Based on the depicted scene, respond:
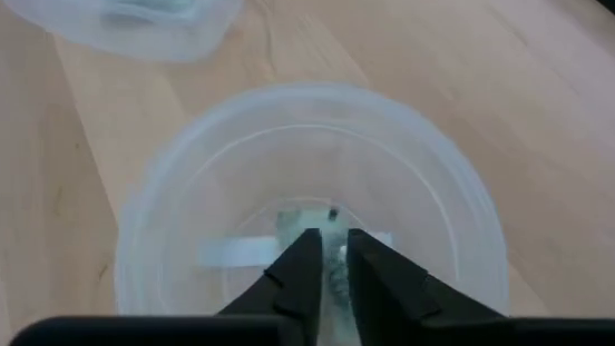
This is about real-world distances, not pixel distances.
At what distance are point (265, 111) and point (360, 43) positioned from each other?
10.4 cm

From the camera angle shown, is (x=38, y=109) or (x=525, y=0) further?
(x=525, y=0)

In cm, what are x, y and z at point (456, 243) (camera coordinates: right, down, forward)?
(4.6, 2.2, 11.2)

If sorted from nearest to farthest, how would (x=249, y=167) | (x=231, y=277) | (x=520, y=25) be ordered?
(x=231, y=277), (x=249, y=167), (x=520, y=25)

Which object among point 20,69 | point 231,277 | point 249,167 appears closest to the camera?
point 231,277

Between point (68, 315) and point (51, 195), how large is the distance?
55mm

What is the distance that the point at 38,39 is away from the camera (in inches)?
7.77

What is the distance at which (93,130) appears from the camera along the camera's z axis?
0.568 ft

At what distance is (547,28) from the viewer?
0.706ft

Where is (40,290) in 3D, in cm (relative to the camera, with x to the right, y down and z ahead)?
(-10.7, 4.7, 13.9)

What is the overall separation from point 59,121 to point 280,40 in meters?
0.12

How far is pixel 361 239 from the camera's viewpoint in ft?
0.32

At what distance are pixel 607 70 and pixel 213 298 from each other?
0.24 m

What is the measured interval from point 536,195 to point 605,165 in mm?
41

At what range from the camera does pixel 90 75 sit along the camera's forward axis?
0.19 meters

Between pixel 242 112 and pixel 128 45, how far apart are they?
118mm

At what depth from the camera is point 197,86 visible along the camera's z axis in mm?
187

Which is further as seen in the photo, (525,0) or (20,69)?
(525,0)

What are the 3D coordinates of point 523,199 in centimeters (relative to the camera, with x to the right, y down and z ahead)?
(9.8, 1.2, 16.6)

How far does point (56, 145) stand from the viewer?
169mm

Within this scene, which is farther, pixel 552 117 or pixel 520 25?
pixel 520 25

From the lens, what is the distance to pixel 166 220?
10.3 cm

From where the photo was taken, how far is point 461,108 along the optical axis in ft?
0.61
